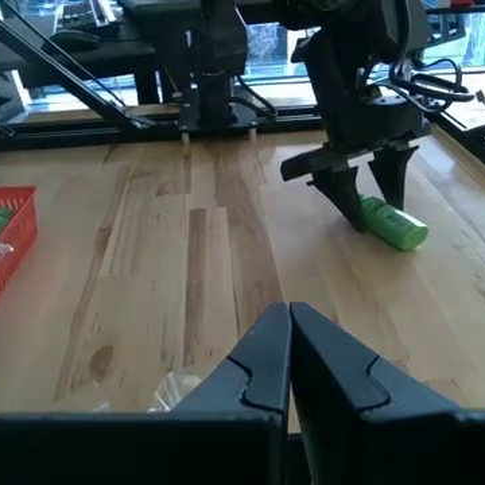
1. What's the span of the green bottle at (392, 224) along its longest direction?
approximately 72 mm
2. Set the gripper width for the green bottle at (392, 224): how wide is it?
approximately 34 mm
